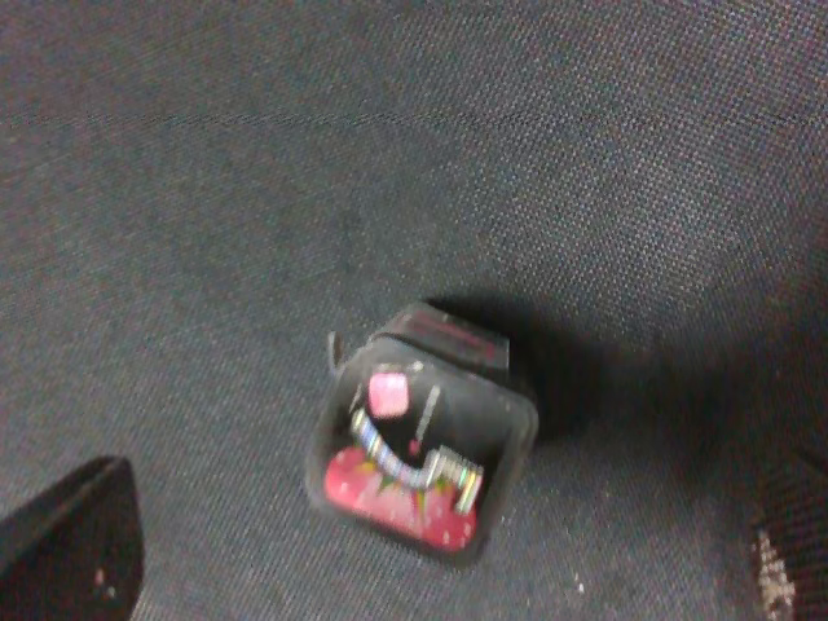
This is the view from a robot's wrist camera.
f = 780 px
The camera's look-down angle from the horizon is 81 deg.
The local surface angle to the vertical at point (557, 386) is 90 deg.
